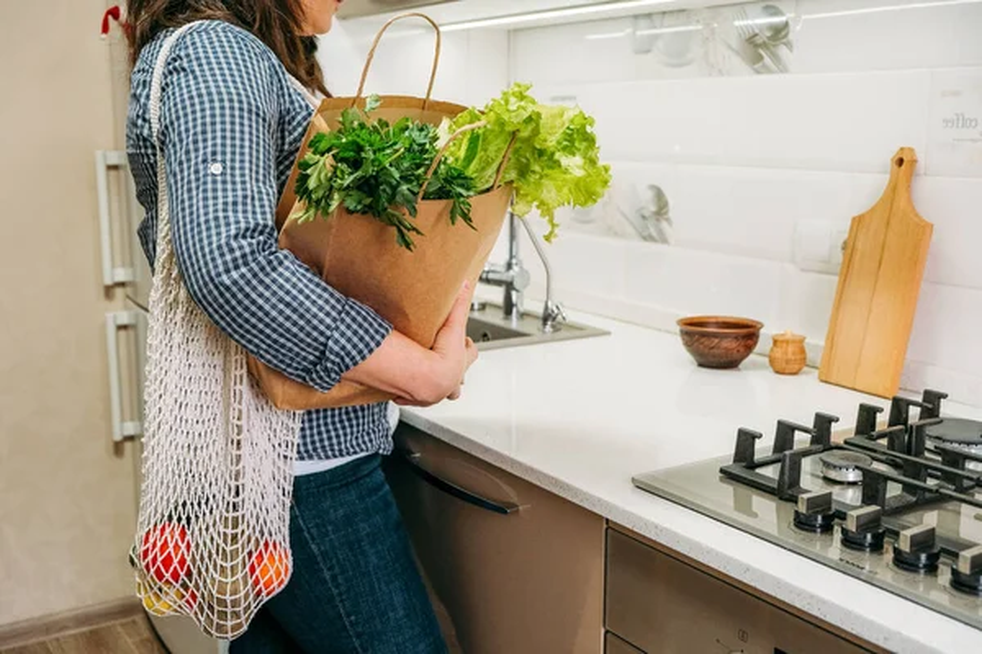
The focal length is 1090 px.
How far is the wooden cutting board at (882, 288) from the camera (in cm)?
172.1
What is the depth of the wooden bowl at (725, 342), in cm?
185.8
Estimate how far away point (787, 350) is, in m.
1.840
